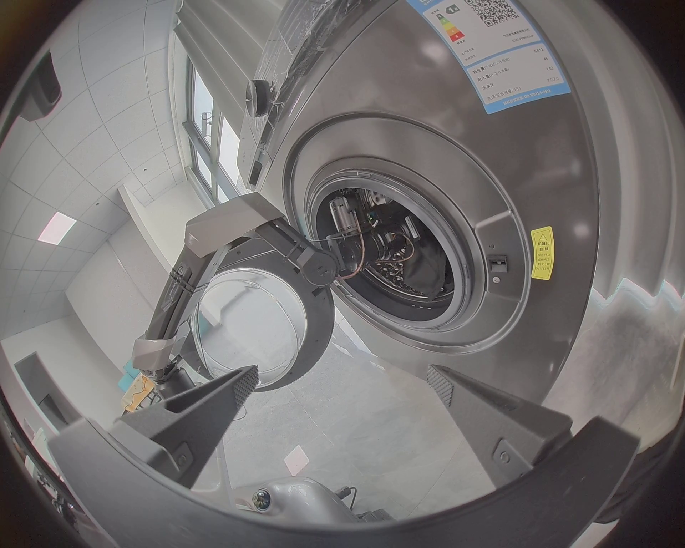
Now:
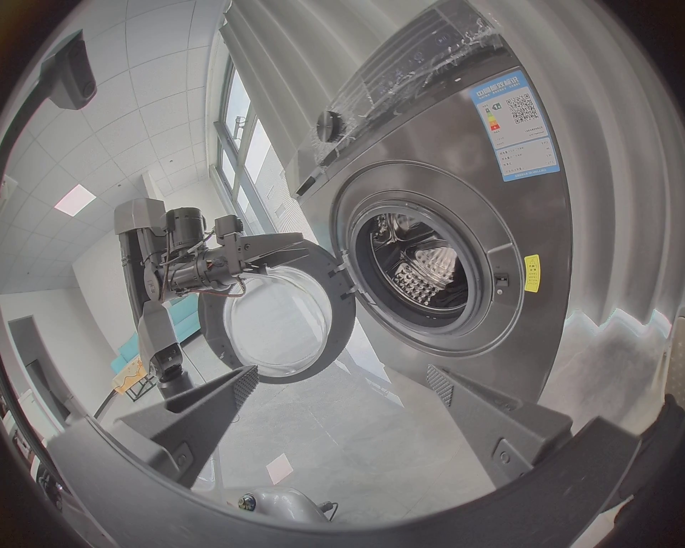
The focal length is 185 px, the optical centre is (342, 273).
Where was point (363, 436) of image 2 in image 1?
[359, 435]
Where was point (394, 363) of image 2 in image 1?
[385, 355]
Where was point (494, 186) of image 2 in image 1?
[474, 123]
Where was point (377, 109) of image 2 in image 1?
[298, 58]
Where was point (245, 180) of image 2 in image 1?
[222, 176]
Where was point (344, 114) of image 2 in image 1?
[268, 78]
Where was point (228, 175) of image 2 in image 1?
[205, 174]
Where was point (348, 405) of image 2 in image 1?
[342, 401]
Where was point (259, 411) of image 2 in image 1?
[258, 413]
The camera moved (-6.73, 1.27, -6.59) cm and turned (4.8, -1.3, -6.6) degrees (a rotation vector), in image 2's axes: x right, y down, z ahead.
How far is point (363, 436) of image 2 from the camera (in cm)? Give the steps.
Match in image 1: (359, 435)
Lens distortion: too large to triangulate
Depth by eye ≈ 49.3 cm
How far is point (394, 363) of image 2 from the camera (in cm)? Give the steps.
Match in image 1: (385, 355)
Lens distortion: too large to triangulate
Depth by eye ≈ 65.5 cm
